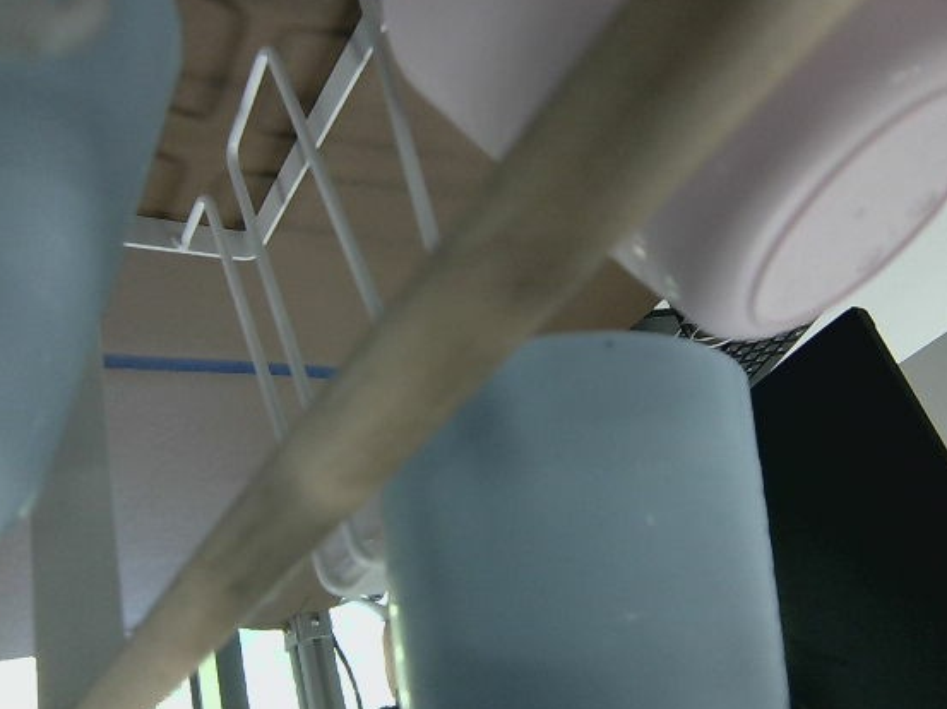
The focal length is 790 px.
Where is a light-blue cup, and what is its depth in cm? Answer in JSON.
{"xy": [579, 550], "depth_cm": 10.7}
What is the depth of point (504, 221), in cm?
6.9
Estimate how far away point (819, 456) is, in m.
0.494
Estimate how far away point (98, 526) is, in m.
0.207
